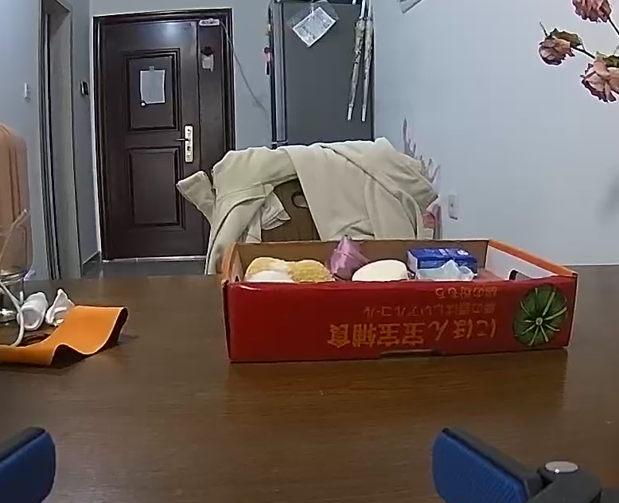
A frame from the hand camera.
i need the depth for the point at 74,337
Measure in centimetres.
Measured from the camera, the point at 74,337 is 53.4 centimeters away.
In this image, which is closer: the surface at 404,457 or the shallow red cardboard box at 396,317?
Of the surface at 404,457 and the shallow red cardboard box at 396,317, the shallower in depth is the surface at 404,457.
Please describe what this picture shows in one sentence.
A red cardboard box holding several small items rests on a brown table, with a pale garment draped over a chair behind it and a dark door in the background.
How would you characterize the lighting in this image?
The room is lit evenly, with a slightly cool tone and no harsh shadows.
